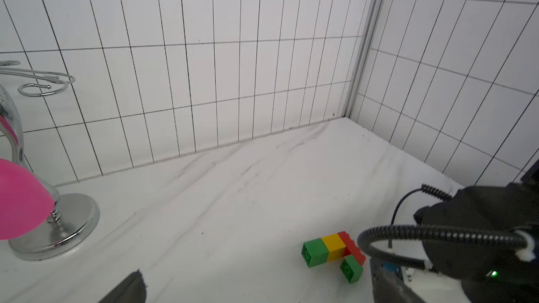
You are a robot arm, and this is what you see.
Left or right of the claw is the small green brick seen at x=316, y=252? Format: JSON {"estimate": "right"}
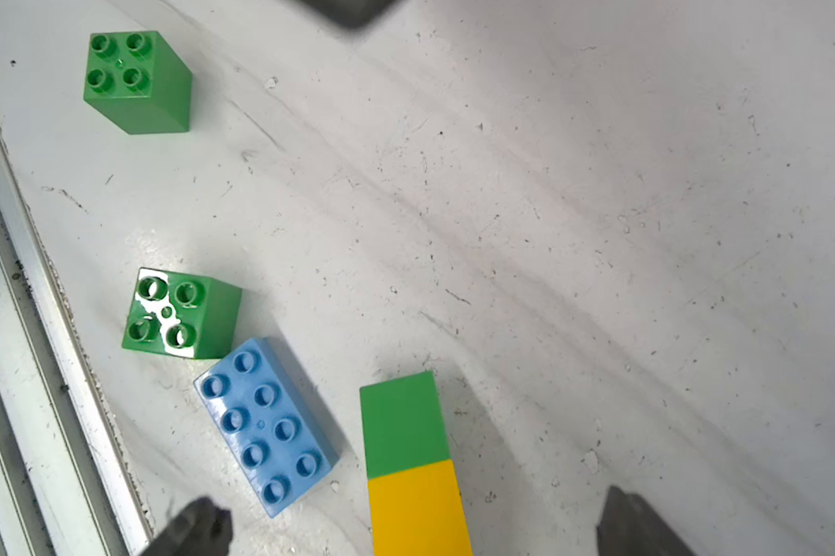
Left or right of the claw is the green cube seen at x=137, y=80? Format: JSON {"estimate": "left"}
